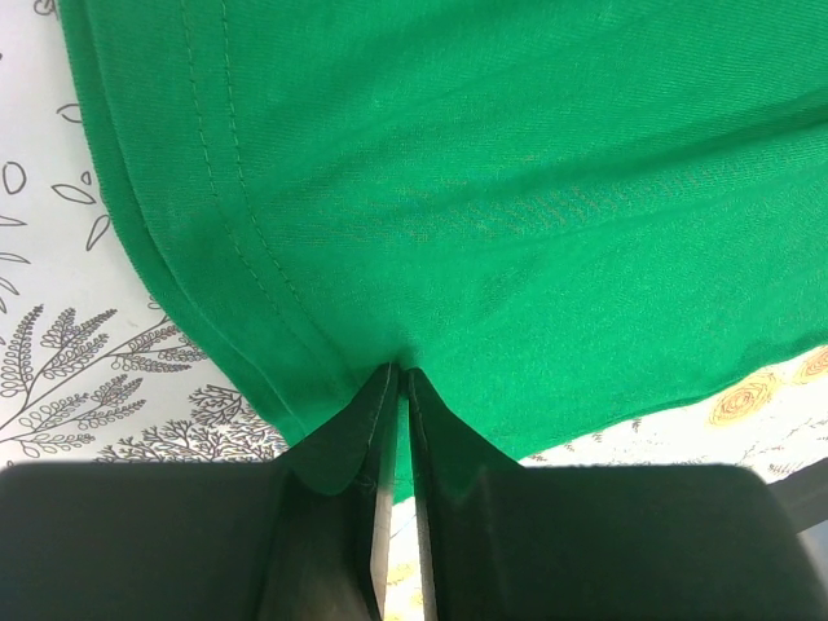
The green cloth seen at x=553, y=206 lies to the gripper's right.
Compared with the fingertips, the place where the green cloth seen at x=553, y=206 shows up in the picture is higher.
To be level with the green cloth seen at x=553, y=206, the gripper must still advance 21 mm.
